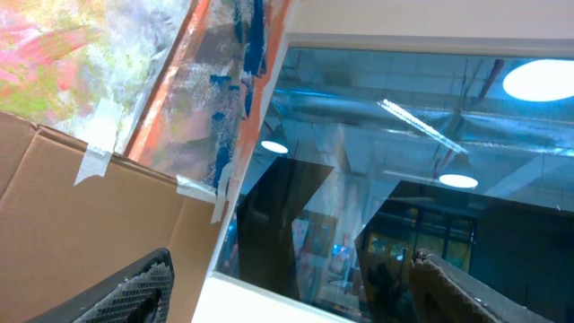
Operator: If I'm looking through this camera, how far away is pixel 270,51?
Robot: The depth is 41.2 inches.
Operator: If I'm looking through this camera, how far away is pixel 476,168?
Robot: The depth is 32.7 inches.
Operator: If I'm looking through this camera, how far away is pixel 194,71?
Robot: The depth is 28.3 inches.
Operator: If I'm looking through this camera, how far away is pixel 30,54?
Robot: The depth is 16.3 inches.
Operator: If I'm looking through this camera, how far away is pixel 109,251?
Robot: The depth is 22.5 inches.
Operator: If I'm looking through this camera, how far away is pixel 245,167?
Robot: The depth is 40.0 inches.
